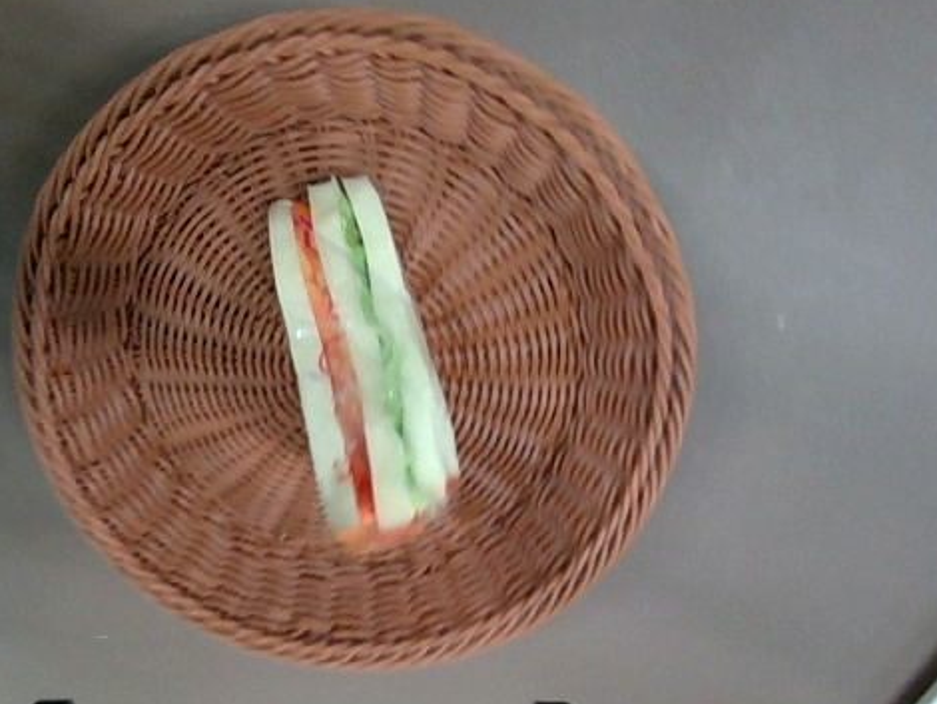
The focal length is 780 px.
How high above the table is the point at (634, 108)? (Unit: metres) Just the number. 0.000
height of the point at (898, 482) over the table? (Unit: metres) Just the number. 0.000
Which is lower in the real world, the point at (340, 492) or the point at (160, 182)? point at (160, 182)
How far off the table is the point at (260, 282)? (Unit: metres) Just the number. 0.016
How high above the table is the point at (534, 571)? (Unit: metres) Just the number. 0.045
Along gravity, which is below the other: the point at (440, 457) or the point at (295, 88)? point at (295, 88)
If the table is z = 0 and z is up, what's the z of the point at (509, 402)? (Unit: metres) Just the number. 0.016
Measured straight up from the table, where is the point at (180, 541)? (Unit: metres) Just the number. 0.032
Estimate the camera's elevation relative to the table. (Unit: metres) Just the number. 0.366
